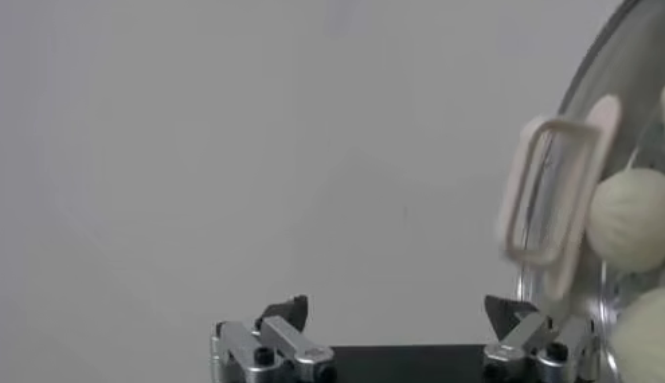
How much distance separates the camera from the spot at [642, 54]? That's 302 mm.
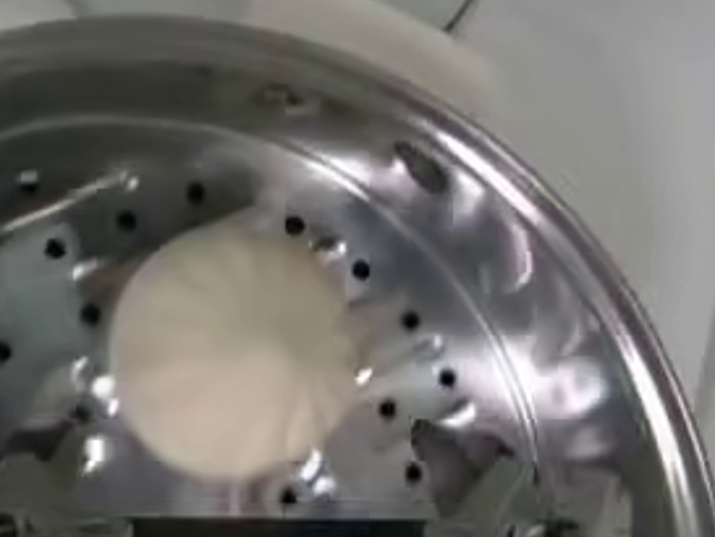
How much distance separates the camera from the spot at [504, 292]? That's 281 mm.
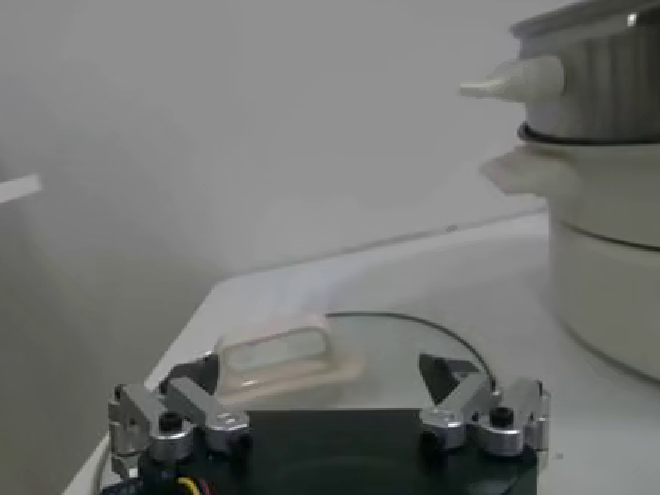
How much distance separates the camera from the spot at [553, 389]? That's 325 mm.
